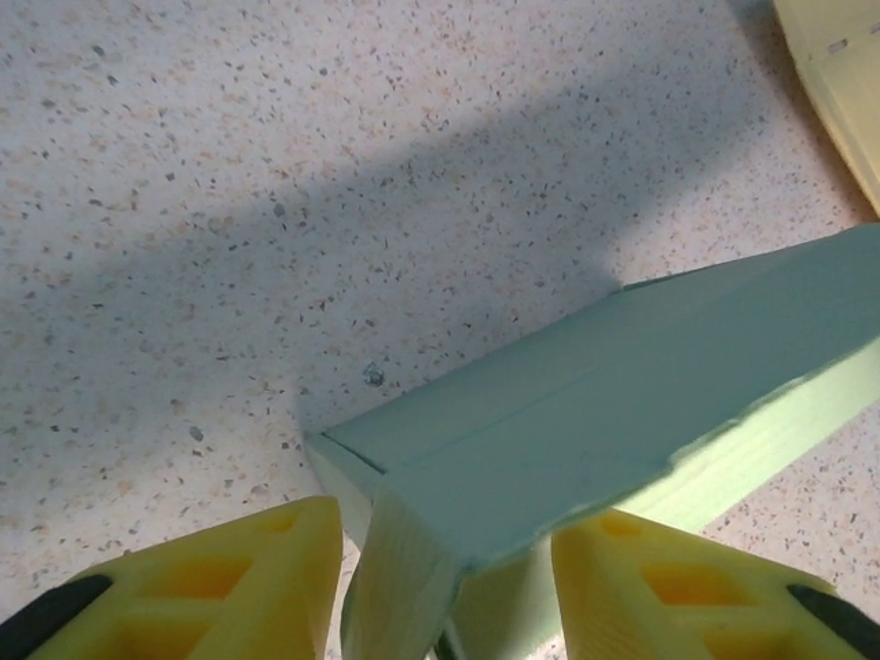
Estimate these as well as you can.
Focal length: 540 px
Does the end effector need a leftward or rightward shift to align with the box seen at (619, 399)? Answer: Confirmed: right.
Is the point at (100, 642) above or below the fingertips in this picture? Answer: In the picture, the point at (100, 642) is below the fingertips.
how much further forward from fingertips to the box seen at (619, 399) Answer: It's 1.2 centimeters.
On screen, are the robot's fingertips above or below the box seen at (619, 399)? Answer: The robot's fingertips appear below the box seen at (619, 399) in the image.
